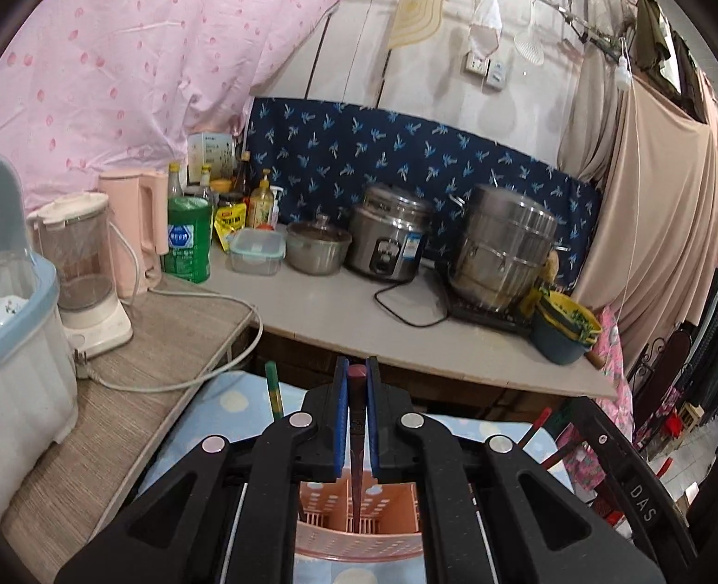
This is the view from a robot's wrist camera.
depth check: the pink kettle at (138, 230) beyond the green bottle at (189, 239)? Return JSON. Answer: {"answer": false}
How far does the steel steamer pot at (502, 249) lie from the point of view of this shot (cm)? Roughly is fine. Return JSON. Answer: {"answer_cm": 65}
How far does the camera sit from the green-tipped chopstick at (274, 388) (cm)? Roughly is fine. Return JSON. Answer: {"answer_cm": 20}
Give me the depth of the rice cooker at (389, 237). (in cm) Roughly is fine. Return JSON. Answer: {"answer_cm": 76}
Is pixel (398, 182) out past 200 cm from the camera? Return JSON. Answer: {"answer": false}
